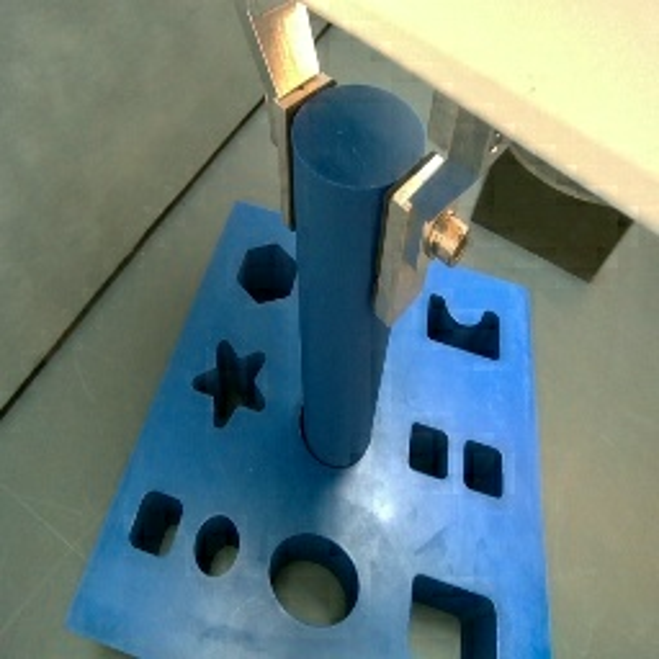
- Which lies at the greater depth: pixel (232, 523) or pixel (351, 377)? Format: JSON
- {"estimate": "pixel (232, 523)"}
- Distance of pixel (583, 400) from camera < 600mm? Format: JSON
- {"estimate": true}
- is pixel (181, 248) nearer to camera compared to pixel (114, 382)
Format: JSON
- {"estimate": false}
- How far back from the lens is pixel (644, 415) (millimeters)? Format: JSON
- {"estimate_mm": 319}
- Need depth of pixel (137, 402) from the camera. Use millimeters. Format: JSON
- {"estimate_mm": 289}
